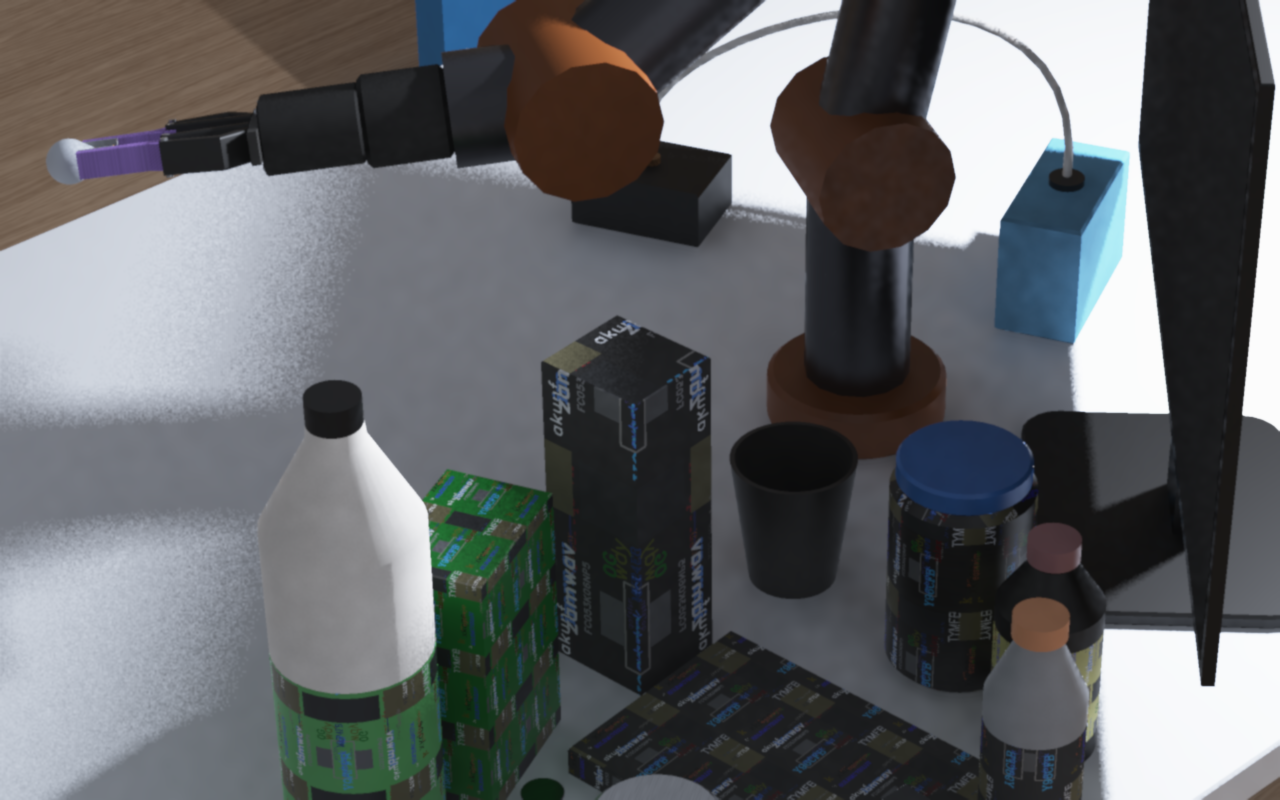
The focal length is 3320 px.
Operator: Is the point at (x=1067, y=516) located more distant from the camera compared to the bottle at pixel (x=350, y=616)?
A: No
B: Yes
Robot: B: Yes
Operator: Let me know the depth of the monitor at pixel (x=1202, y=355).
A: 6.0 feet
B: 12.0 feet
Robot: A: 6.0 feet
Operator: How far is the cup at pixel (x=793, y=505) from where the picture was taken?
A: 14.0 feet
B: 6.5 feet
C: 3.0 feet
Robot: B: 6.5 feet
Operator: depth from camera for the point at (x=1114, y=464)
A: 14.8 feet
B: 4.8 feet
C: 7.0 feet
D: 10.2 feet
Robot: C: 7.0 feet
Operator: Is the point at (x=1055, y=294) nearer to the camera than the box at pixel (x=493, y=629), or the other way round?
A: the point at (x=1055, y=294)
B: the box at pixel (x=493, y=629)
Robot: B: the box at pixel (x=493, y=629)
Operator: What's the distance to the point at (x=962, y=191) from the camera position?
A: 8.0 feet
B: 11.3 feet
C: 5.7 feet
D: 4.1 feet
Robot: A: 8.0 feet
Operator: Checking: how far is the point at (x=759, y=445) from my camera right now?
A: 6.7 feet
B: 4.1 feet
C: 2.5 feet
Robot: A: 6.7 feet
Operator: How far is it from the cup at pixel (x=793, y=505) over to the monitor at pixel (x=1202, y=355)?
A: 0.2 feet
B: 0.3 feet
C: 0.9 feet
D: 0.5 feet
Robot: C: 0.9 feet
